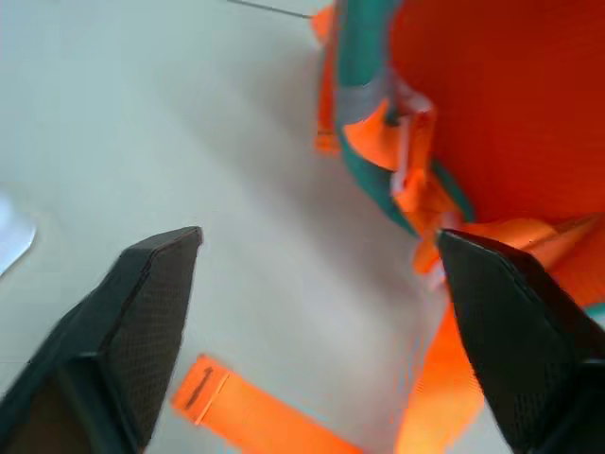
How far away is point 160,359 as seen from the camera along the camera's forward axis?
7.3cm

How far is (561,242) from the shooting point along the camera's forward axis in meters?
0.140

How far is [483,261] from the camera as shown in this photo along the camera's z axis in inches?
3.11

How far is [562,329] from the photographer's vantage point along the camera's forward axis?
58mm

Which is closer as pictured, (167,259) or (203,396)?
(167,259)

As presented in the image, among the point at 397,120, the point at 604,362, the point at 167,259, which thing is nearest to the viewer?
the point at 604,362

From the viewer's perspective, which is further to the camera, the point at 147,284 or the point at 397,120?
the point at 397,120

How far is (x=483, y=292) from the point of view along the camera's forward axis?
0.255 ft

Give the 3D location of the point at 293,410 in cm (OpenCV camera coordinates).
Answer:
(-0.2, 8.9, 17.8)

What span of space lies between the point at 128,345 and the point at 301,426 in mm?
139

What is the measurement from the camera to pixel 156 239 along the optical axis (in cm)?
8.6

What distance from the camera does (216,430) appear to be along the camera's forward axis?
0.571 feet

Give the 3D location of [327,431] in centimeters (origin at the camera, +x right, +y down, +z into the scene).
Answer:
(1.4, 9.5, 17.1)

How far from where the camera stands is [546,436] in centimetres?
6.1

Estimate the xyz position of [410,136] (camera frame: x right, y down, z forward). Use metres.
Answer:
(0.050, -0.040, 0.164)

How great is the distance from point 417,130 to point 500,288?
10.8cm

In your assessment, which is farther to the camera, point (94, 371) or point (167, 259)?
point (167, 259)

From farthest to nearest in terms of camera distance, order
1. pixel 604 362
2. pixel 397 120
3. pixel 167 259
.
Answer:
pixel 397 120 → pixel 167 259 → pixel 604 362

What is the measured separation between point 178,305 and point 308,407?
0.400ft

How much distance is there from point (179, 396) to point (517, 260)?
0.551 feet

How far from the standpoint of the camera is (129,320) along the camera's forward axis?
0.062 m

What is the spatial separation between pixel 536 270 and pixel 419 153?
0.102 meters
